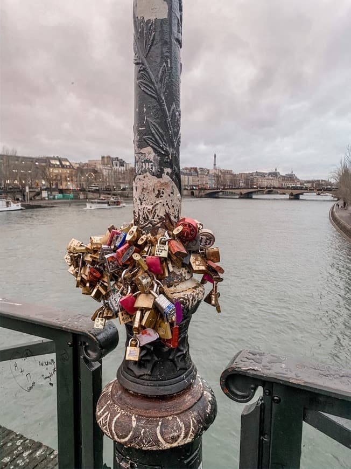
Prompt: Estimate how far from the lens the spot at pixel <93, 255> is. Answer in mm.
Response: 948mm from the camera.

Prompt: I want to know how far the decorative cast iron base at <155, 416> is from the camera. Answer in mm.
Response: I'd estimate 920mm.

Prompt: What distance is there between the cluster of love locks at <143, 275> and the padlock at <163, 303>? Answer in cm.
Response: Around 7.4cm.

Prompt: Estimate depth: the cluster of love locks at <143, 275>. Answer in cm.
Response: That's 88.6cm.

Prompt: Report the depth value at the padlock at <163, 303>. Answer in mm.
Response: About 866mm from the camera.

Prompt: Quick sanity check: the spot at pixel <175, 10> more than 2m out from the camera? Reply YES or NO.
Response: NO

